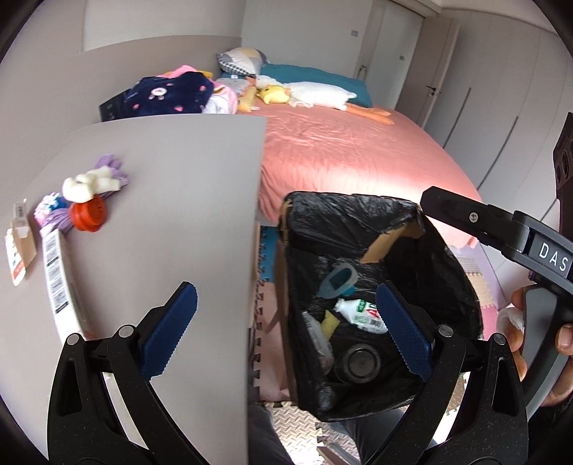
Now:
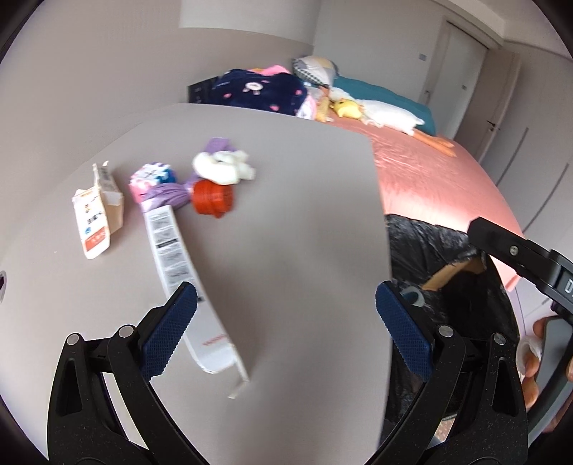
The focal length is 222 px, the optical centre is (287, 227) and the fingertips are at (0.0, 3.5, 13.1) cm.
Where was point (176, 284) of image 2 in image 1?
[55, 294]
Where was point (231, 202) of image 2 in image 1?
[103, 214]
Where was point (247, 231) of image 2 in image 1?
[114, 239]
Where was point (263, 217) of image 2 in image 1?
[129, 223]
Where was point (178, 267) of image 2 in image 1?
[57, 279]
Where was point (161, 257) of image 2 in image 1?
[49, 273]
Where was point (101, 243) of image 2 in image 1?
[21, 271]
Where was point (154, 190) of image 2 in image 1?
[47, 218]
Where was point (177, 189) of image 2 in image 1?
[64, 213]
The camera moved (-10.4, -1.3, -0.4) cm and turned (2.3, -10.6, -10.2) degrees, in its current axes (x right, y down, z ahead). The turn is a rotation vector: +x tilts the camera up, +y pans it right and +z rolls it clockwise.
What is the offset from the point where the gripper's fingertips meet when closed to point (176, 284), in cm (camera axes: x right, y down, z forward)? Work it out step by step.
In image 1: (55, 294)
Lens distortion: too large to triangulate
Estimated depth ≈ 13.4 cm
Right of the camera ≈ -7.6 cm
Down from the camera ≈ 3.9 cm
From the fingertips = (right, down, depth) − fingertips = (-7.6, 3.9, 13.4) − (0.0, 3.5, 13.1) = (-7.6, 0.4, 0.3) cm
Between the fingers? no
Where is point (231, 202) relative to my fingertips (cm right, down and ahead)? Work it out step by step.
In image 1: (103, 214)
Lens distortion: too large to triangulate
Estimated depth ≈ 21.6 cm
Right of the camera ≈ -5.6 cm
Down from the camera ≈ -2.6 cm
From the fingertips = (right, down, depth) − fingertips = (-5.6, -2.6, 21.6) − (0.0, 3.5, 13.1) = (-5.6, -6.1, 8.5) cm
Between the fingers? no
